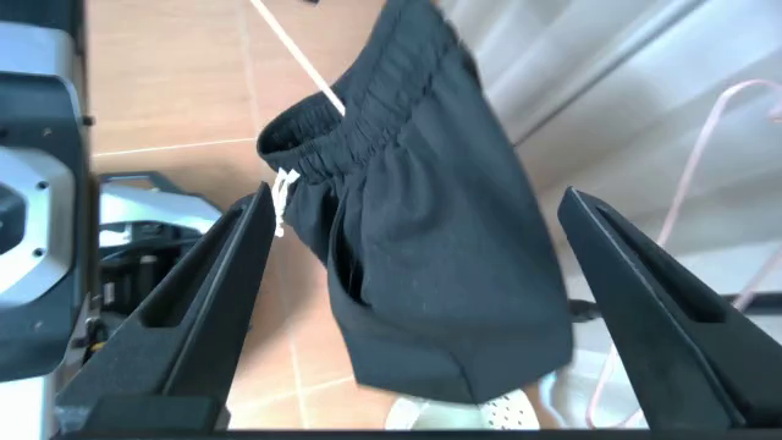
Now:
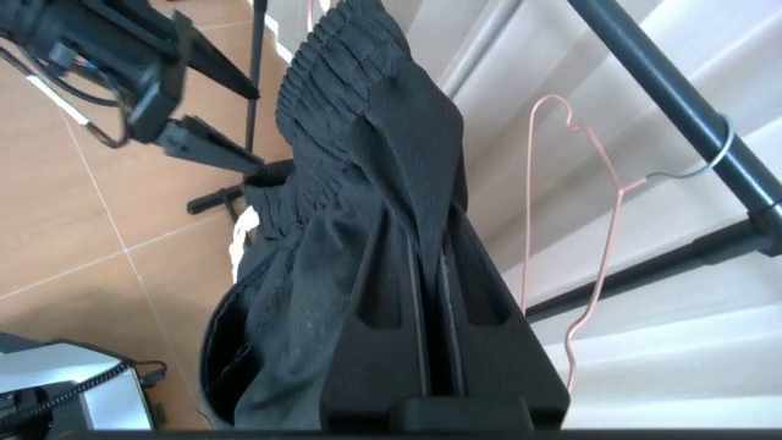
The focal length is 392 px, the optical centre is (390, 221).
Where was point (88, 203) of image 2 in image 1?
[240, 88]
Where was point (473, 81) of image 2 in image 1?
[651, 51]
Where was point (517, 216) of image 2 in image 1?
[647, 213]
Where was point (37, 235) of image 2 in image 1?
[197, 104]
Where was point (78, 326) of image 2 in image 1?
[210, 190]
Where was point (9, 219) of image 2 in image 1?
[180, 85]
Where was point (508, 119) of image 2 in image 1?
[678, 104]
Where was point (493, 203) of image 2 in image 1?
[622, 193]
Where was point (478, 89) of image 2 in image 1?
[653, 62]
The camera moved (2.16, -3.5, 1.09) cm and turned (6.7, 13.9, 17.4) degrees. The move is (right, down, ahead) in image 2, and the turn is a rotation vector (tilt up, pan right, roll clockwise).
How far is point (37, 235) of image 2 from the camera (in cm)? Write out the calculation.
Same point in image 1: (197, 104)
Lens distortion: too large to triangulate
Depth by eye ~ 112.3 cm
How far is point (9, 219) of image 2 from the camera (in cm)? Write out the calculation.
Same point in image 1: (180, 85)
Lens distortion: too large to triangulate
Depth by eye ~ 111.3 cm
